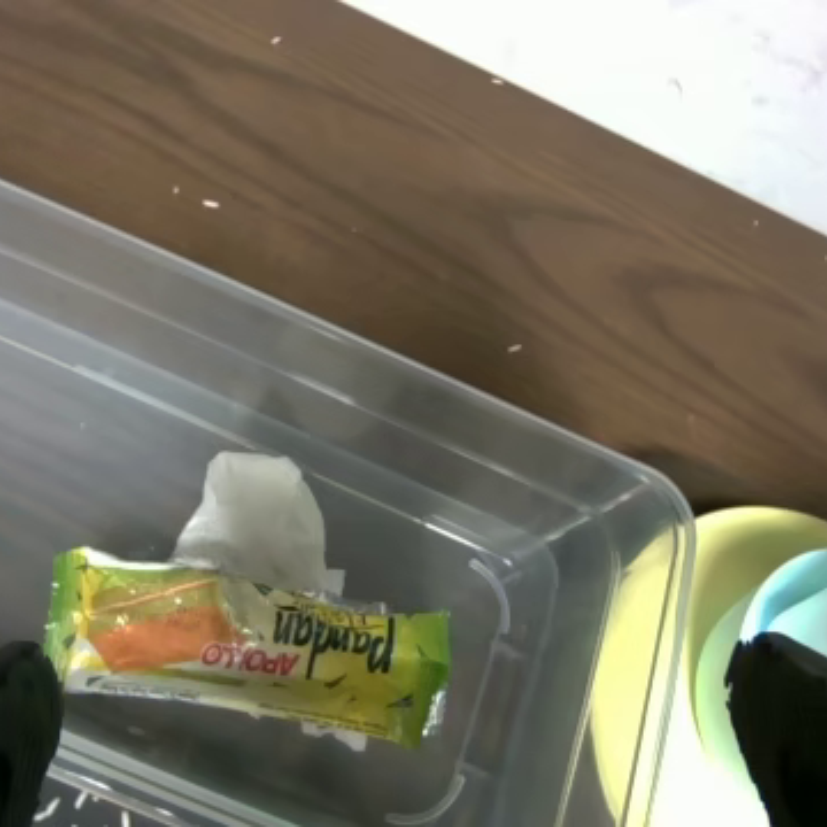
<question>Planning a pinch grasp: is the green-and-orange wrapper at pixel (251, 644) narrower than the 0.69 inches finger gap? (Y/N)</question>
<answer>N</answer>
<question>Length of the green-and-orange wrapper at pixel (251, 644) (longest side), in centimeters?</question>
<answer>~13.1 centimeters</answer>
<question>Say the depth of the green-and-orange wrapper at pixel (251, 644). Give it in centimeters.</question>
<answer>~24.2 centimeters</answer>
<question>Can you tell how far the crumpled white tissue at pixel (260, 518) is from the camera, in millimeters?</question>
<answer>~267 millimeters</answer>
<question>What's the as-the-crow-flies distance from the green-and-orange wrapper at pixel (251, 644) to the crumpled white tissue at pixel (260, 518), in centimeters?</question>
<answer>~4.5 centimeters</answer>
